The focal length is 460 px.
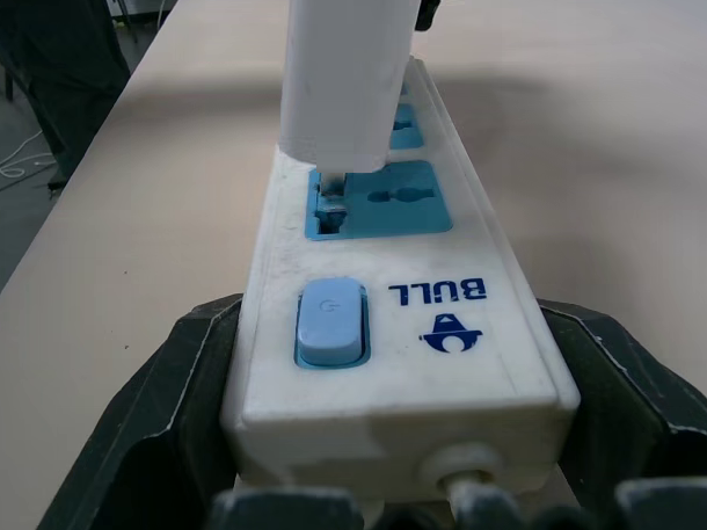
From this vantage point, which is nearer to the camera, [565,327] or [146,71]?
[565,327]

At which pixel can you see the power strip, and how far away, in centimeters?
(388, 322), 7.5 centimeters

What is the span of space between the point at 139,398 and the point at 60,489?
0.043ft

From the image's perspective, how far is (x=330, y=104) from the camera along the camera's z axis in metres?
0.073

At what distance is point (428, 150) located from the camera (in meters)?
0.120

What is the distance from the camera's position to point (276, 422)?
0.064 m

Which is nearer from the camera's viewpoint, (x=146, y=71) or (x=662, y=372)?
(x=662, y=372)

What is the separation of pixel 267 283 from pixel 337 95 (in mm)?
35

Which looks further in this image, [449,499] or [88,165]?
[88,165]

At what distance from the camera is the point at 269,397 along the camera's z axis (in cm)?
6.6

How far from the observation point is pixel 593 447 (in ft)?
0.219

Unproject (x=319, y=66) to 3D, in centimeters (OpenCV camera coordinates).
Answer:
(-0.5, -3.0, 6.8)

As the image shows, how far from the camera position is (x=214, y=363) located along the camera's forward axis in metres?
0.069

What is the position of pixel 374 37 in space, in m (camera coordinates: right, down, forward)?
(0.003, -0.033, 0.065)

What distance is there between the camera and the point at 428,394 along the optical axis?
0.215 feet

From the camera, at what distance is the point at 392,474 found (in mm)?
72

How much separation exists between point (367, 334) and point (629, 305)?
0.287 feet

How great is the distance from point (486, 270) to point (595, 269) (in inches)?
2.71
